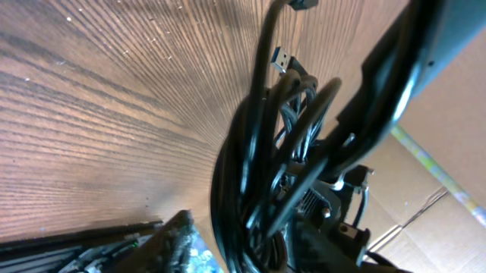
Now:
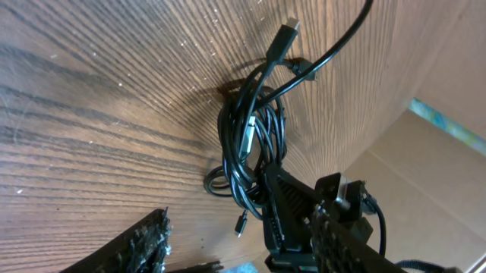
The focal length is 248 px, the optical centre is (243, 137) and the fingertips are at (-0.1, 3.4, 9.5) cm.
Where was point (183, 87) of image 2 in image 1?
[143, 37]
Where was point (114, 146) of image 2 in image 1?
[56, 89]
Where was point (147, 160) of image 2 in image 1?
[95, 110]
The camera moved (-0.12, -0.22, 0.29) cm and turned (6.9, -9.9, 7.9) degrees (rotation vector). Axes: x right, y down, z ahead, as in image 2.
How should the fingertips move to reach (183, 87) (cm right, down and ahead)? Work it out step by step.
Match in image 1: (143, 37)
Lens distortion: small
Corrected for the turn = (143, 37) rotated by (-6.9, 9.9, -7.9) degrees = (183, 85)
Shift in y = 85 − 87 = -2 px, too small to triangulate
Depth by eye ≈ 16.5 cm
Right of the camera = (x − centre x) × depth ÷ focal length = (183 − 243) × 16.5 ÷ 248 = -4.0 cm
Down from the camera = (y − centre y) × depth ÷ focal length = (87 − 137) × 16.5 ÷ 248 = -3.3 cm
Offset = (right, down, depth) − fingertips = (-4.0, -3.3, 16.5) − (-0.1, 3.4, 9.5) = (-3.9, -6.7, 7.0) cm
Between the fingers? no
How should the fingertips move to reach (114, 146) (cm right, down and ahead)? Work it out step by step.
Match in image 1: (56, 89)
Lens distortion: small
Corrected for the turn = (56, 89) rotated by (-6.9, 9.9, -7.9) degrees = (115, 143)
Shift in y = 143 − 146 = -3 px, too small to triangulate
Depth by eye ≈ 16.0 cm
Right of the camera = (x − centre x) × depth ÷ focal length = (114 − 243) × 16.0 ÷ 248 = -8.3 cm
Down from the camera = (y − centre y) × depth ÷ focal length = (146 − 137) × 16.0 ÷ 248 = 0.6 cm
Offset = (right, down, depth) − fingertips = (-8.3, 0.6, 16.0) − (-0.1, 3.4, 9.5) = (-8.2, -2.8, 6.5) cm
Between the fingers? no
